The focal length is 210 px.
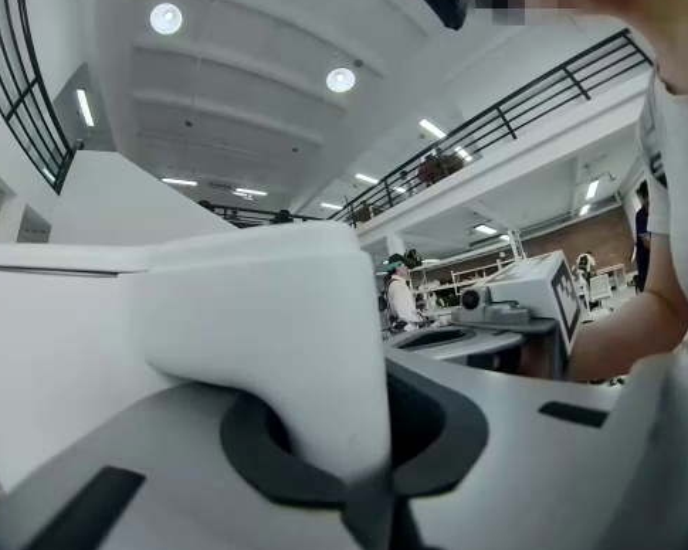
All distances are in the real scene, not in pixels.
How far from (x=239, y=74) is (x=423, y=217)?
175.25 inches

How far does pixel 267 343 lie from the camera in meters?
0.071

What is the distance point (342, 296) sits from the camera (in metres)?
0.067

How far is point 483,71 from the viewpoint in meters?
2.282

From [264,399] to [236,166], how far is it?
21.191ft

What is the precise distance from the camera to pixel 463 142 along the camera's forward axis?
9.805ft

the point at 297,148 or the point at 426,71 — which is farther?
the point at 297,148

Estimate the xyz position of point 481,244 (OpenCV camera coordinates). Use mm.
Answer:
(3780, -769, 5216)

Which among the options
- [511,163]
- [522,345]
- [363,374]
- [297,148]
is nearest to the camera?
[363,374]

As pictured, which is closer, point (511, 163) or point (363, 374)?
point (363, 374)

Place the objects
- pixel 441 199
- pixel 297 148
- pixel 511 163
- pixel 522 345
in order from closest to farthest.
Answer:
pixel 522 345, pixel 511 163, pixel 441 199, pixel 297 148

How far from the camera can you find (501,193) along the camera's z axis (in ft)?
8.899

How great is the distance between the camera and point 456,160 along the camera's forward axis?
10.346 feet

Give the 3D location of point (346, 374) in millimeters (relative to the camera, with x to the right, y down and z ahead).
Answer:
(1, 35, 72)

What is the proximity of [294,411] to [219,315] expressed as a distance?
0.151ft

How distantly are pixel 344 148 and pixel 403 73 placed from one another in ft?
7.042

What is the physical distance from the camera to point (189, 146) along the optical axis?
404.4 centimetres

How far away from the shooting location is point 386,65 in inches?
111.83

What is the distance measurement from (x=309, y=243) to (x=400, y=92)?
16.107 feet

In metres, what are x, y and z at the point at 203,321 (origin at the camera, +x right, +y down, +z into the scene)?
(-0.052, 0.018, 0.072)

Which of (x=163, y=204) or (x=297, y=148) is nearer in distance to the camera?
(x=163, y=204)

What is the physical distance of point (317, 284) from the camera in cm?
6.6

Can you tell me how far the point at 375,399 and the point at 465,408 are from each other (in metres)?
0.032
